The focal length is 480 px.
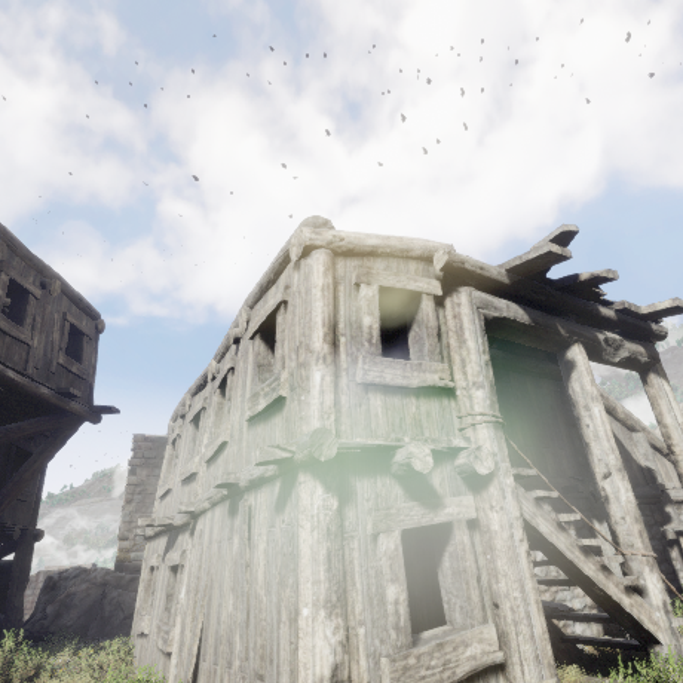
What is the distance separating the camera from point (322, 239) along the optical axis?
227 inches

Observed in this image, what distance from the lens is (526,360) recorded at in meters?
9.75

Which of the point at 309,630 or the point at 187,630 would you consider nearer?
the point at 309,630

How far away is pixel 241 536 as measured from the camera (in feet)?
18.1

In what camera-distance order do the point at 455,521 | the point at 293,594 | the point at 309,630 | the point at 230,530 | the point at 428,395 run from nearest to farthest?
the point at 309,630, the point at 293,594, the point at 455,521, the point at 428,395, the point at 230,530

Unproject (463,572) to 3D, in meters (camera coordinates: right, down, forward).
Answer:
(1.26, 2.35, 4.78)

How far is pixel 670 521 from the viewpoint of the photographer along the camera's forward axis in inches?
388

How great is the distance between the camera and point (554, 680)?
377cm

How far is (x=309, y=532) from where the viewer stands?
426cm

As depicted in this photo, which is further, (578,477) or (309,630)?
(578,477)

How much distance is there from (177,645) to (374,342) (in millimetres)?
5600

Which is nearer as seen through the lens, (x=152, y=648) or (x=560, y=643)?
(x=560, y=643)

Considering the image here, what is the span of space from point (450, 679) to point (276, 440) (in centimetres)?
284

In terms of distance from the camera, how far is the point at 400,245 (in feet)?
20.8

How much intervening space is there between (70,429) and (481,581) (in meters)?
12.1

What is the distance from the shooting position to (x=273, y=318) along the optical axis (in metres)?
6.35

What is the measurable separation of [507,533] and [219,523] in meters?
3.87

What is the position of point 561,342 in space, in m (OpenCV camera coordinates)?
(3.41, 0.01, 7.08)

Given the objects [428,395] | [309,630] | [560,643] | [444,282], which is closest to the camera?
[309,630]

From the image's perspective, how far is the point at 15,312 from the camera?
11397 mm

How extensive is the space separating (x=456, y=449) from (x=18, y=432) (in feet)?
35.9

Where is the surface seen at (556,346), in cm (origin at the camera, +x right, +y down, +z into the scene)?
(334, 8, 713)

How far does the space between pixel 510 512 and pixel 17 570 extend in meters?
14.9
